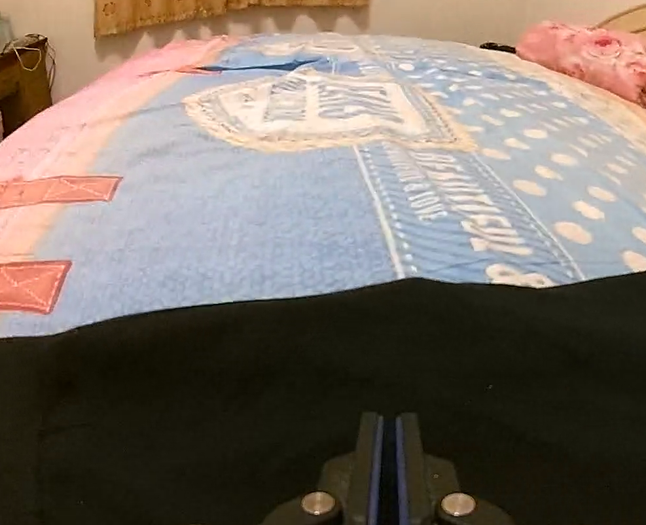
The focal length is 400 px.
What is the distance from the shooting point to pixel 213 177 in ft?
1.050

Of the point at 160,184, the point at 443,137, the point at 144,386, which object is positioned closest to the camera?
the point at 144,386

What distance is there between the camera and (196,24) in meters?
1.870

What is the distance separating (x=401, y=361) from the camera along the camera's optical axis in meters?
0.139

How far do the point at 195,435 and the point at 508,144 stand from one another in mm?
433

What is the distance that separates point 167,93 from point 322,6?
1844mm

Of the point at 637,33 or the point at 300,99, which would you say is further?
the point at 637,33

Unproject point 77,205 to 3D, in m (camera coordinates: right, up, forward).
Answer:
(-0.204, 0.054, 0.285)

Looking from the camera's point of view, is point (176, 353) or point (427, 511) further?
point (176, 353)

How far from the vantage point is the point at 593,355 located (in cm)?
14.9

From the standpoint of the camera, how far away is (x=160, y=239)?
25.1cm

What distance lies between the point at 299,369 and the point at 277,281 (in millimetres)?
89

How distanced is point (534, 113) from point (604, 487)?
578 millimetres

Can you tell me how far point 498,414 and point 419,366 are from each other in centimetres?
3.6

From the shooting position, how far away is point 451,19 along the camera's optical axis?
196.6cm

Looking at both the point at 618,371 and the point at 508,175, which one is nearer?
the point at 618,371

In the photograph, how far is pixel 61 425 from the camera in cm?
12.5

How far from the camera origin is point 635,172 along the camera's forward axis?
1.306 ft

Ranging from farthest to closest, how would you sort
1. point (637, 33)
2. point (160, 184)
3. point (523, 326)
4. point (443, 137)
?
1. point (637, 33)
2. point (443, 137)
3. point (160, 184)
4. point (523, 326)

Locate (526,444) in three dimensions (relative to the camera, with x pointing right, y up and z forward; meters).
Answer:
(0.074, -0.066, 0.122)

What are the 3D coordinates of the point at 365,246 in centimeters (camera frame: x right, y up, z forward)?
(2.6, 1.0, 24.5)

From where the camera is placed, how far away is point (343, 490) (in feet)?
0.250

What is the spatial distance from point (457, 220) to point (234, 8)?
213.3 centimetres
